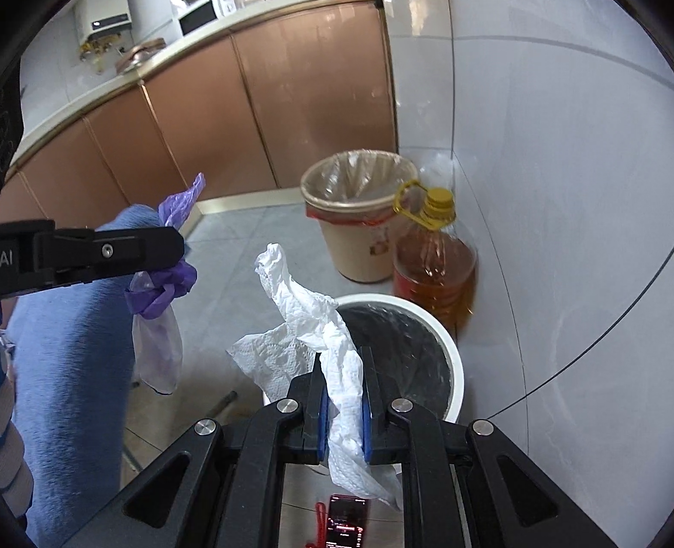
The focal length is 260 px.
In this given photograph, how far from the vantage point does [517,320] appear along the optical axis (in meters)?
0.258

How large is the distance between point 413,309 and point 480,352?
16.9cm

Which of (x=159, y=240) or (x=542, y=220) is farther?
(x=542, y=220)

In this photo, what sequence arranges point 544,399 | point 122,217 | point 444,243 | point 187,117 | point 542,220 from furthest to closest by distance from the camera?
1. point 187,117
2. point 444,243
3. point 122,217
4. point 542,220
5. point 544,399

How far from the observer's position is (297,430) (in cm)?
6.7

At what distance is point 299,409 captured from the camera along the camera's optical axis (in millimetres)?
71

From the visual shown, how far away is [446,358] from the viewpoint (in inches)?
11.67

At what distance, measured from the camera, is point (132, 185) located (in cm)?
72.1

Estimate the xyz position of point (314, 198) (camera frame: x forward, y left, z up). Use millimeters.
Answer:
(539, 48, 158)

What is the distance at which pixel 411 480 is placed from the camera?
4.3 centimetres

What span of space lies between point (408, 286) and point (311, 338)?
0.375m

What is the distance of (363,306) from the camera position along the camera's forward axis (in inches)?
14.40

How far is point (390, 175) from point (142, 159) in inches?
35.83

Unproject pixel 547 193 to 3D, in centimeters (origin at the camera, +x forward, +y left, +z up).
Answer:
(18.5, -19.9, 8.0)

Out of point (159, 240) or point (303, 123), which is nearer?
point (159, 240)

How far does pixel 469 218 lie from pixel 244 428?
541 millimetres

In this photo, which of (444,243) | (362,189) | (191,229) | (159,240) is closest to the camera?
(159,240)

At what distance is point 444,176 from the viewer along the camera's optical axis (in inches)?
22.66

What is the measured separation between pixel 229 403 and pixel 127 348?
1.339 feet

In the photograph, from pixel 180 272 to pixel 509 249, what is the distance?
34.9 centimetres

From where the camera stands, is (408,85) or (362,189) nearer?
(408,85)

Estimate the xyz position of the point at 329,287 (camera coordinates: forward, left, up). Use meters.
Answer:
(0.737, 0.021, -0.039)

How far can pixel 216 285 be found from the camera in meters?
0.825
